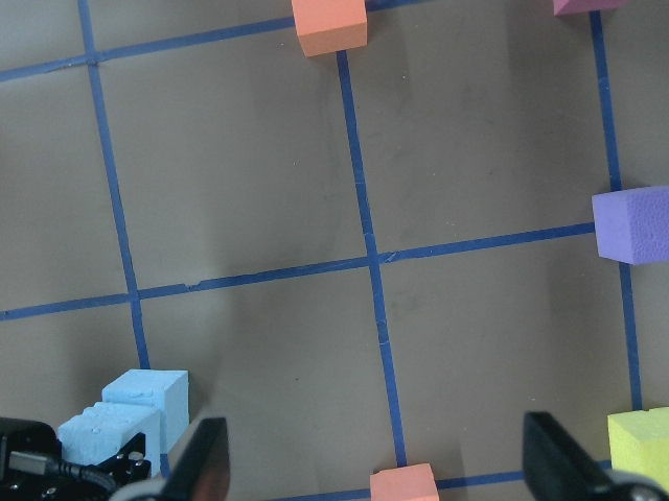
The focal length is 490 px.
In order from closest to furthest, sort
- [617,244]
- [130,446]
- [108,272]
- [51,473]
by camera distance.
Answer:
[51,473], [130,446], [617,244], [108,272]

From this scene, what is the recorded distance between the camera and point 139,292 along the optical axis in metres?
0.49

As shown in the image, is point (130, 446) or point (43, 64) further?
point (43, 64)

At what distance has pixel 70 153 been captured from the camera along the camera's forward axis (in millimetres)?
484

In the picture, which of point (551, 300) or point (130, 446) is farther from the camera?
point (551, 300)

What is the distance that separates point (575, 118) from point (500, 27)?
0.11 metres

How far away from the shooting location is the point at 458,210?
1.532 feet

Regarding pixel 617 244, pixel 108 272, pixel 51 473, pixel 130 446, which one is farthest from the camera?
pixel 108 272

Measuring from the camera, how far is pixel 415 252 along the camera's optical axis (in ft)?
1.55

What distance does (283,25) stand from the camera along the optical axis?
460 mm

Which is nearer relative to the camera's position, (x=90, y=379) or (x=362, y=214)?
(x=362, y=214)

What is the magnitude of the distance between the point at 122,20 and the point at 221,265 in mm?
256

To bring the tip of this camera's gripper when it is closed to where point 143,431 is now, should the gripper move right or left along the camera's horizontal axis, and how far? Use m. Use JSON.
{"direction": "left", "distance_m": 0.171}

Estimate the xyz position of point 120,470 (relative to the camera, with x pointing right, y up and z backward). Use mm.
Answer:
(-156, -159, -350)

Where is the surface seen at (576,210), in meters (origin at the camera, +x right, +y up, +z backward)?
(0.227, 0.038, -0.461)

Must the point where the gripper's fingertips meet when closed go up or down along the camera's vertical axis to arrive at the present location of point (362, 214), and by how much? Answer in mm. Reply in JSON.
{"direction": "up", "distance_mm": 93}

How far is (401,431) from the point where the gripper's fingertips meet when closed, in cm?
35.7

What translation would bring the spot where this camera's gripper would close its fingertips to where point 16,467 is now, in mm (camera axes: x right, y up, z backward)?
(-226, -88, -163)

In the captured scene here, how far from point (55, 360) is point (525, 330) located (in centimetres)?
47.8

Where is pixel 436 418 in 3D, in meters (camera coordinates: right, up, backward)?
(0.100, -0.168, -0.487)

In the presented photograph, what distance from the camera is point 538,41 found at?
1.473ft

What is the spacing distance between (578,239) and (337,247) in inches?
9.08

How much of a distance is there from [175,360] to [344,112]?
30.1 centimetres

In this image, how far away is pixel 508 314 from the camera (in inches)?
18.64

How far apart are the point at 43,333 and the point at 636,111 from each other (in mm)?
623

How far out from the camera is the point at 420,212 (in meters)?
0.47

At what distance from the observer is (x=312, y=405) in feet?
1.62
